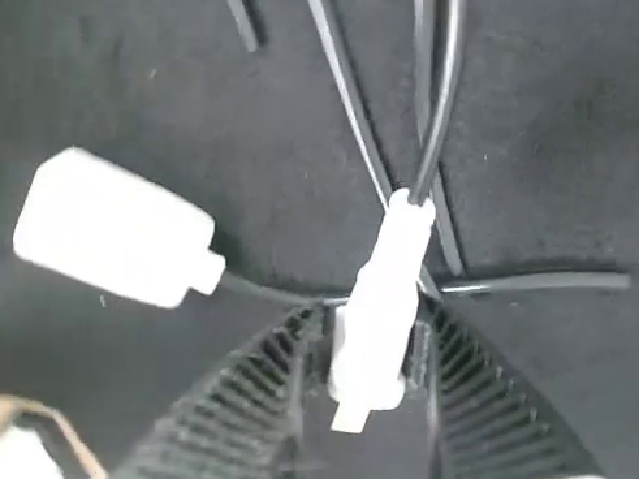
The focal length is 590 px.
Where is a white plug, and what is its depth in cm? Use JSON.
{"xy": [96, 224], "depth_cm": 17.0}
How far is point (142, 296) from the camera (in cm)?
17.9
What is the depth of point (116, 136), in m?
0.178
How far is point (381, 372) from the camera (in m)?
0.119
